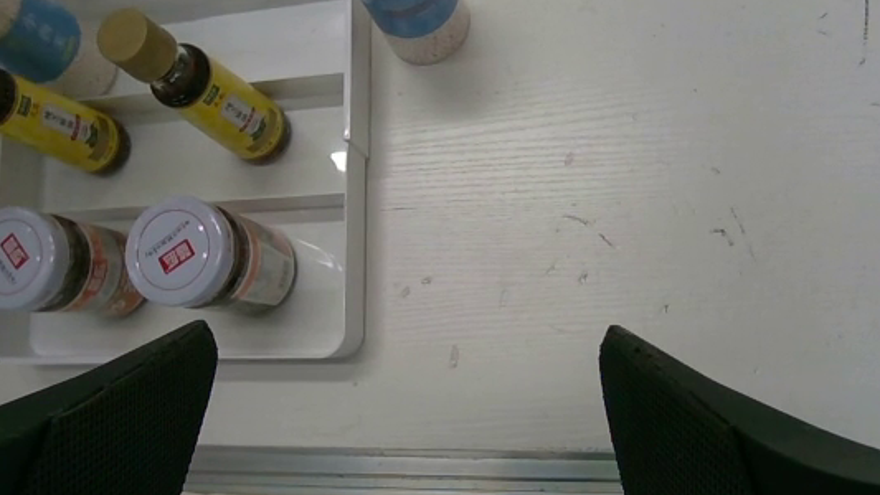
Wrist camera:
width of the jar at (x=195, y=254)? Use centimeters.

It measures about 5.3cm.

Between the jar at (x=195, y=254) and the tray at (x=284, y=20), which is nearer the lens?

Pretty sure it's the jar.

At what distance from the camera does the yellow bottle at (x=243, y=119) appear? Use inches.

15.4in or so.

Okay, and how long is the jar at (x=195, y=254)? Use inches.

Looks like 4.0in.

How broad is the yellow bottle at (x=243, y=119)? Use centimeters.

Just about 3.3cm.

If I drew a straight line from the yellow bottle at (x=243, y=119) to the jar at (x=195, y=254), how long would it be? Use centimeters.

It comes to 9.6cm.

